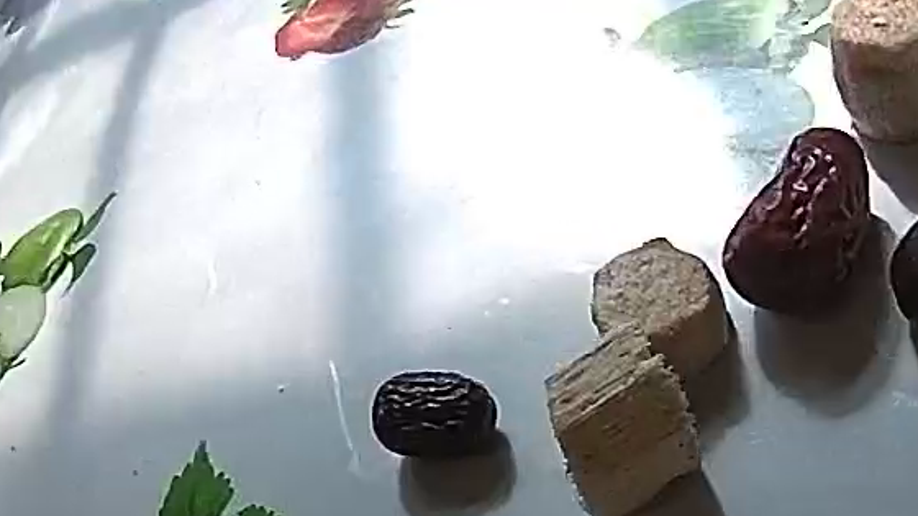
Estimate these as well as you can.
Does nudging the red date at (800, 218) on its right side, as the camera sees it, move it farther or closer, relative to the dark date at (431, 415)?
Closer
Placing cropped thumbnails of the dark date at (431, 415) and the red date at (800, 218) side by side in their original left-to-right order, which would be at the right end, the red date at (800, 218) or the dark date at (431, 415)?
The red date
